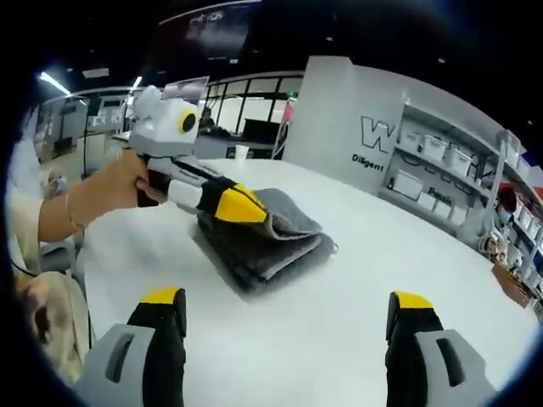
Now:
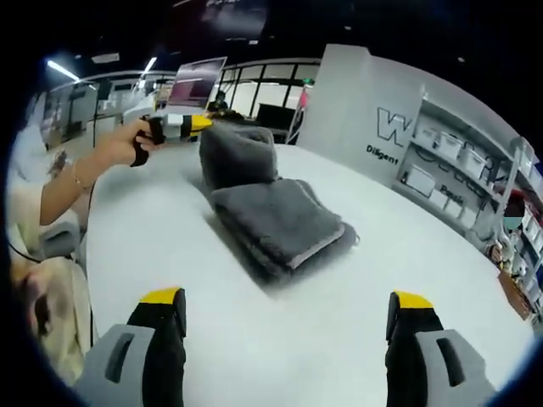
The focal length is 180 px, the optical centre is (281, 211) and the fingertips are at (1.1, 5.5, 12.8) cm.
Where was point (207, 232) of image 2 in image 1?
[191, 246]
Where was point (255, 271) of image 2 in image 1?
[235, 282]
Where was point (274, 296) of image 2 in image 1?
[253, 305]
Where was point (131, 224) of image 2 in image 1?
[123, 239]
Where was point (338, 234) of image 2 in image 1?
[314, 244]
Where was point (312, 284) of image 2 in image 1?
[288, 293]
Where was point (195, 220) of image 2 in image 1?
[180, 235]
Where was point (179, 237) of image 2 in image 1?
[166, 251]
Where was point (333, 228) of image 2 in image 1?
[309, 239]
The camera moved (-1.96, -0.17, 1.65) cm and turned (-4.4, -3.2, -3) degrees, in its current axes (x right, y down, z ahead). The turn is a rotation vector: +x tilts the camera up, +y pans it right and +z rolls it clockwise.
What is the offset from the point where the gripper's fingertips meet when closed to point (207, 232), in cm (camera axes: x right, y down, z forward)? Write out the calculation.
Same point in image 1: (191, 246)
Lens distortion: small
With the camera's turn undone = (191, 246) rotated by (4.4, 3.2, 3) degrees = (203, 227)
Shift in y = 227 - 232 = -5 px, too small to triangulate
Estimated depth ≈ 23.6 cm
Right of the camera ≈ -10.4 cm
Down from the camera ≈ 3.0 cm
Offset = (right, down, depth) - fingertips = (-10.4, 3.0, 23.6) - (1.1, 5.5, 12.8) = (-11.5, -2.5, 10.8) cm
Between the fingers? no
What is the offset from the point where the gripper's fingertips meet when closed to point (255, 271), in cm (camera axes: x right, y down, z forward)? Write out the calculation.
Same point in image 1: (235, 282)
Lens distortion: too large to triangulate
Estimated depth ≈ 20.2 cm
Right of the camera ≈ -3.0 cm
Down from the camera ≈ 7.1 cm
Offset = (right, down, depth) - fingertips = (-3.0, 7.1, 20.2) - (1.1, 5.5, 12.8) = (-4.1, 1.6, 7.4) cm
Between the fingers? no
